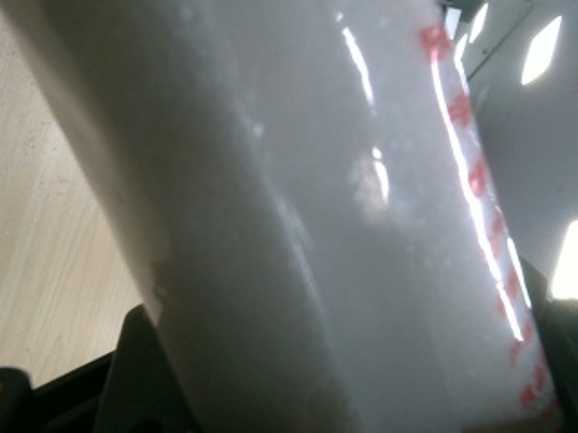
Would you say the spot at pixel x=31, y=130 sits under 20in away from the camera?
Yep
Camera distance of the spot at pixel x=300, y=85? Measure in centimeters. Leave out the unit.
5.1
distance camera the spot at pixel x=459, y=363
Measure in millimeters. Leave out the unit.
59
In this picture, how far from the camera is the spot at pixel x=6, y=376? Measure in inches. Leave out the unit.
2.6
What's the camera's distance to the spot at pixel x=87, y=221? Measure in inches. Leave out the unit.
10.9
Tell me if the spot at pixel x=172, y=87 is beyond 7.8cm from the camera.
Nope
